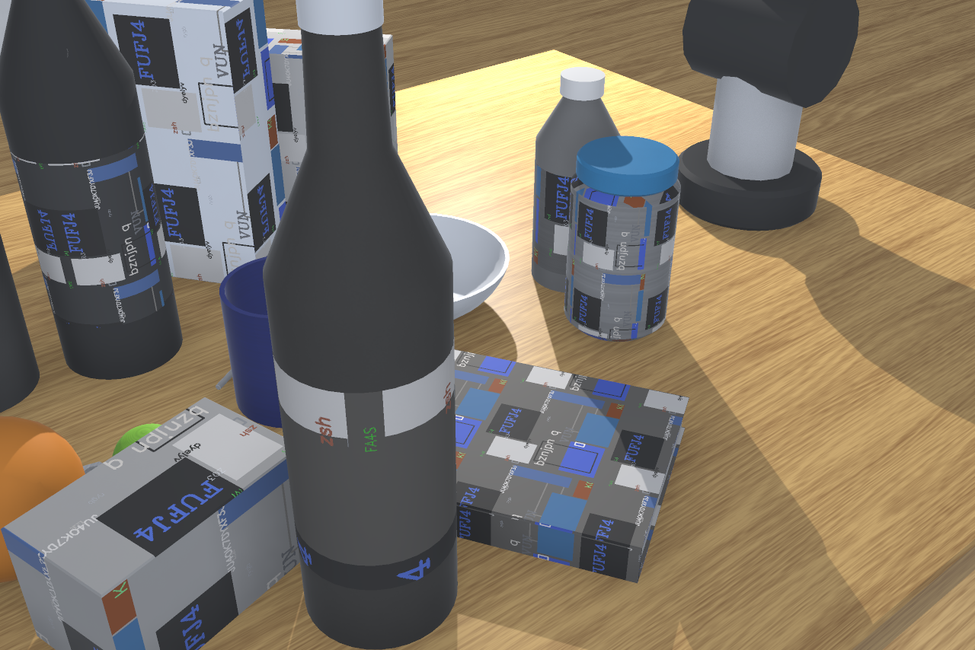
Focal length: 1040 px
farther from camera: the bottle at (x=363, y=352) or the spot at pixel (x=497, y=508)?
the spot at pixel (x=497, y=508)
farther from camera: the spot at pixel (x=931, y=173) or the spot at pixel (x=53, y=83)?
the spot at pixel (x=931, y=173)
farther from camera: the jar at (x=621, y=237) or the box at (x=160, y=537)?
the jar
